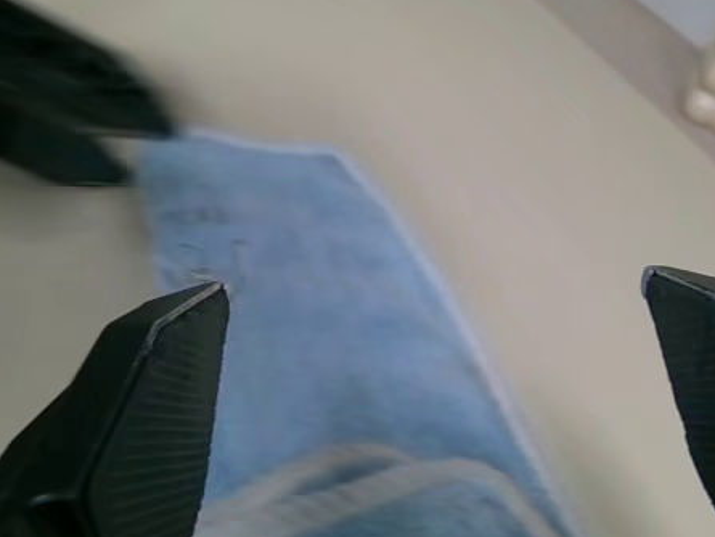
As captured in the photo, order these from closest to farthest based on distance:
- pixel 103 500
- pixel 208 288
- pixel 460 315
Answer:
1. pixel 103 500
2. pixel 208 288
3. pixel 460 315

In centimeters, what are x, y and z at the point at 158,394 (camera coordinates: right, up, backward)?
(-2.2, -1.4, -7.2)

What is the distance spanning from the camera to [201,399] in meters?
0.087

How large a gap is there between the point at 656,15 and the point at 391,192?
552mm

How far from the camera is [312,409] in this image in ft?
0.699

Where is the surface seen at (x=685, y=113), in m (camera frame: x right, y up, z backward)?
(0.273, 0.129, -0.517)

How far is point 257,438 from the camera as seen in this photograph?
0.201m

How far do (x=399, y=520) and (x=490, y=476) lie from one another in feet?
0.121

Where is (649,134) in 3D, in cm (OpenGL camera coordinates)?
(22.3, 10.3, -47.5)

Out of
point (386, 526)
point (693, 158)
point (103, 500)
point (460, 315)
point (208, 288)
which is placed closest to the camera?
point (103, 500)

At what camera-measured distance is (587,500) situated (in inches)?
8.18

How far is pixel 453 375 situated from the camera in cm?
23.8

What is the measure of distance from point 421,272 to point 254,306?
78mm

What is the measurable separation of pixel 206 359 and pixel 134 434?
0.083ft

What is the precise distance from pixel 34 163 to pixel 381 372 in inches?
6.26

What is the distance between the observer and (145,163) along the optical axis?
28.3cm

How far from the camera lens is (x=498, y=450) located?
0.710 ft

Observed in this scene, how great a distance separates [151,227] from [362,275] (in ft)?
0.288

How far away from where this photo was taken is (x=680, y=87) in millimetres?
566

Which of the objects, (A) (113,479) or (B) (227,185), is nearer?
(A) (113,479)

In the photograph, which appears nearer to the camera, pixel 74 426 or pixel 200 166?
pixel 74 426

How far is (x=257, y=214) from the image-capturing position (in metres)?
0.278

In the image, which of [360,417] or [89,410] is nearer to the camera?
[89,410]
